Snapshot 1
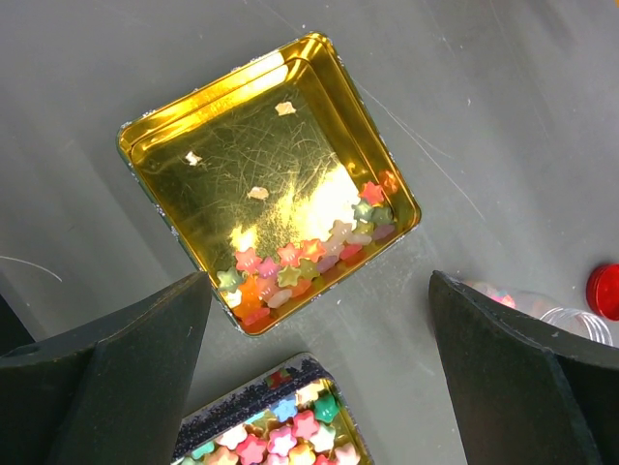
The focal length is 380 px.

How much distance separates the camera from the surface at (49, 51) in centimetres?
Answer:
27.6 cm.
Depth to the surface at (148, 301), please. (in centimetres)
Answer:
Looks like 11.0 cm.
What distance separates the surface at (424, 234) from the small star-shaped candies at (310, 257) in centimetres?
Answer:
Around 12.0 cm, point to point.
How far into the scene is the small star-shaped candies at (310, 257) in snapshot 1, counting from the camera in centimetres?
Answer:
It's roughly 32.3 cm from the lens.
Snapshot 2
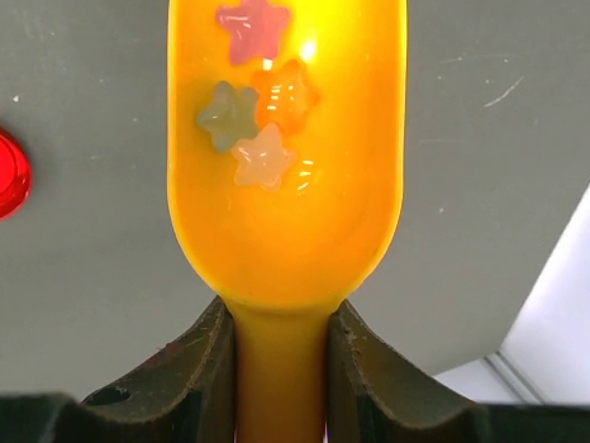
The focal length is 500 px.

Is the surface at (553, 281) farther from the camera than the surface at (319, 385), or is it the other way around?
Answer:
Farther: the surface at (553, 281)
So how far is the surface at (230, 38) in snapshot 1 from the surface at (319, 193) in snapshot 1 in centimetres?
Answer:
Roughly 14.8 cm in a straight line.
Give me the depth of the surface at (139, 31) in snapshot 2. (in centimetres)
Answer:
Looks like 27.0 cm.
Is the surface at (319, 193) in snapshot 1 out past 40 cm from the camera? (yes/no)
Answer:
No
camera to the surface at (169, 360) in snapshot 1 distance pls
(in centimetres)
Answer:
11.0 cm or so.
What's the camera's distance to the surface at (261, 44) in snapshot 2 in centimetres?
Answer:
It's 11.2 cm away.
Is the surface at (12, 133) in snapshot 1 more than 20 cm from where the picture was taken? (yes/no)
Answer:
Yes
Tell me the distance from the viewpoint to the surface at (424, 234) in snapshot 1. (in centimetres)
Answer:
Around 36.7 cm.
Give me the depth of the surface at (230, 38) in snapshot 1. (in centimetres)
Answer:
Roughly 31.1 cm from the viewpoint.
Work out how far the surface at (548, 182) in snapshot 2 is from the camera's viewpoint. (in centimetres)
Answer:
About 53.3 cm.
